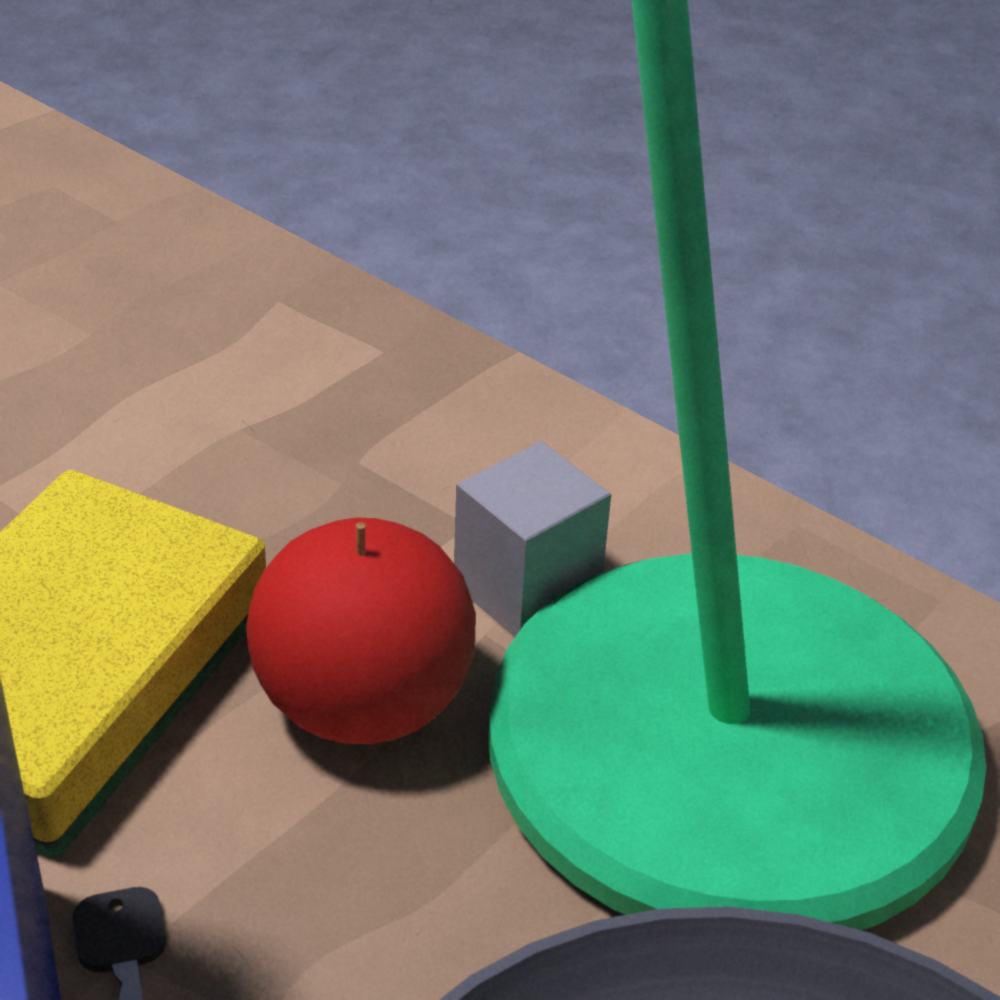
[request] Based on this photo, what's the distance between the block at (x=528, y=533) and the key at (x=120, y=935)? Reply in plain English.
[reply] Taking depth into account, the block at (x=528, y=533) and the key at (x=120, y=935) are 162 mm apart.
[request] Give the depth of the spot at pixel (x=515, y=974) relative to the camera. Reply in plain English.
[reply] From the lens, the spot at pixel (x=515, y=974) is about 426 mm away.
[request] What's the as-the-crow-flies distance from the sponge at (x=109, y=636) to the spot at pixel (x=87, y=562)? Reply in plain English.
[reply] Measured in 3D, the distance from the sponge at (x=109, y=636) to the spot at pixel (x=87, y=562) is 32 mm.
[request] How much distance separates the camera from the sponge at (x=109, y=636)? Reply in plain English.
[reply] In this image, the depth of the sponge at (x=109, y=636) is roughly 520 mm.
